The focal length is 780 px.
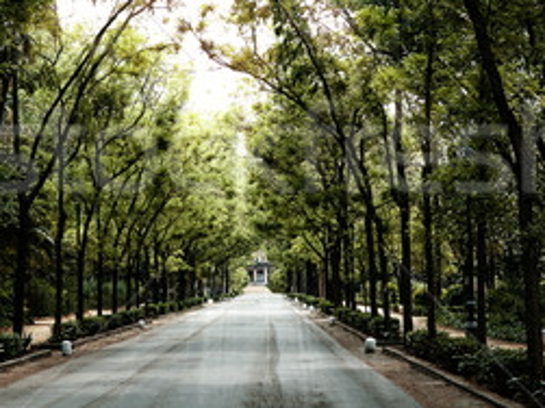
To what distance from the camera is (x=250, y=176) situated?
48707 millimetres

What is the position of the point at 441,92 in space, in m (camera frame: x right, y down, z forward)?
(3.71, -2.46, 16.81)

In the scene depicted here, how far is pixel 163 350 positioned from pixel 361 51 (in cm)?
1107

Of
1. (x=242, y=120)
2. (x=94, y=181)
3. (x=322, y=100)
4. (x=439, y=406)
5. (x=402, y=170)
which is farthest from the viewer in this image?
(x=242, y=120)

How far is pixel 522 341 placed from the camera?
25370mm

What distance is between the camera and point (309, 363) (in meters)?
19.7

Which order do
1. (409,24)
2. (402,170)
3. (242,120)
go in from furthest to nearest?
(242,120) → (402,170) → (409,24)

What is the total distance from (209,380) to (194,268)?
191 feet

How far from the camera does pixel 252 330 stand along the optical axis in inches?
1319

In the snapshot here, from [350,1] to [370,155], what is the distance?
9840 millimetres

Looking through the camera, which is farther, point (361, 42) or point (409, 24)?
point (361, 42)

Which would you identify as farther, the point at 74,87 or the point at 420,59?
the point at 74,87

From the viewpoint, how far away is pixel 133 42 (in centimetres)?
2535

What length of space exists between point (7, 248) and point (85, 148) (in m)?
5.39

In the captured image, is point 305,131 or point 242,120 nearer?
point 305,131

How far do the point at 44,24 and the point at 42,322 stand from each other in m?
22.7

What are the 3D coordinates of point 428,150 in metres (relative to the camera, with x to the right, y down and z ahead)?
(3.90, -1.34, 19.26)

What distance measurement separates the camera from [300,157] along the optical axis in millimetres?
36046

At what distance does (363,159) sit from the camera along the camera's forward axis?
29.4 metres

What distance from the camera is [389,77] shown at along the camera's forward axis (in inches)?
747

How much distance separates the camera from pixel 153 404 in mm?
12633

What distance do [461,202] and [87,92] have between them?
15526mm

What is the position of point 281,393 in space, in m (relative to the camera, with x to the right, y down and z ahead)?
(0.16, 3.34, 13.98)
